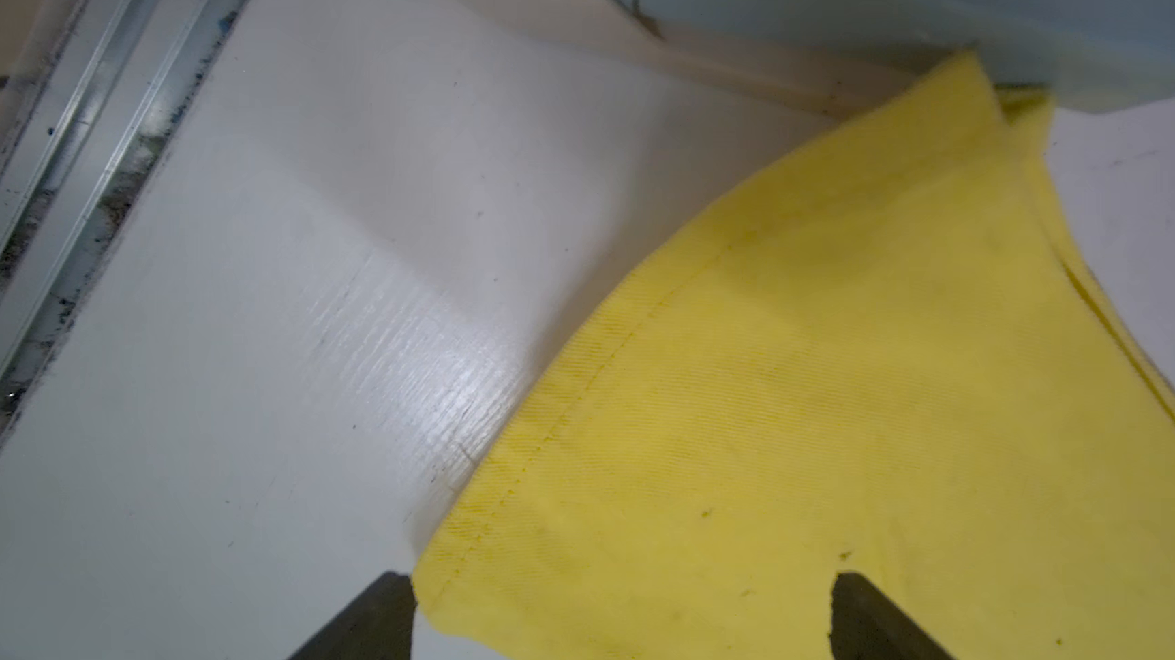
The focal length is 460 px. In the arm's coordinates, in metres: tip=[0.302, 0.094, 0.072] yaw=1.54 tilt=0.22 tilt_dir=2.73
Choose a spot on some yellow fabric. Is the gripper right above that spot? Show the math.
Yellow fabric: pixel (821, 426)
Going straight down, the gripper lands at: (610, 462)
Error right in the picture: about 0.068 m
Error up in the picture: about 0.009 m
Picture right, in the arm's axes = (cos(yaw), sin(yaw)) = (cos(1.54), sin(1.54)) = (0.031, 1.000)
Picture up, in the arm's axes = (-sin(yaw), cos(yaw)) = (-1.000, 0.031)
Move = error right * picture right + error up * picture up = 0.068 * (0.031, 1.000) + 0.009 * (-1.000, 0.031) = (-0.007, 0.068) m
New position = tip + move = (0.302, 0.094) + (-0.007, 0.068) = (0.295, 0.162) m
Length of the move = sqrt((-0.007)^2 + 0.068^2) = 0.068 m
Lined up (within 0.02 m)? 0.068 >= 0.02, so no
